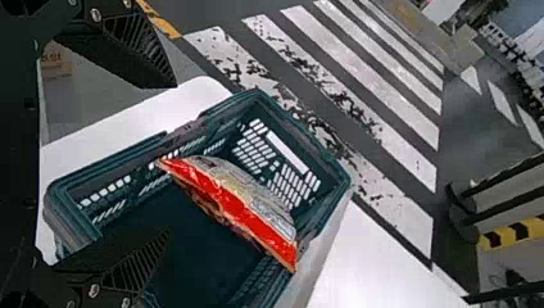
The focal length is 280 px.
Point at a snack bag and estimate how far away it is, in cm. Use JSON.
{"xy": [234, 208], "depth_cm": 28.3}
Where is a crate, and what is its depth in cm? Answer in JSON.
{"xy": [336, 164], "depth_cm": 40.4}
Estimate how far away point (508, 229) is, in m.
2.087
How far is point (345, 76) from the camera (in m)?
2.824
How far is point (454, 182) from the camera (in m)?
2.630
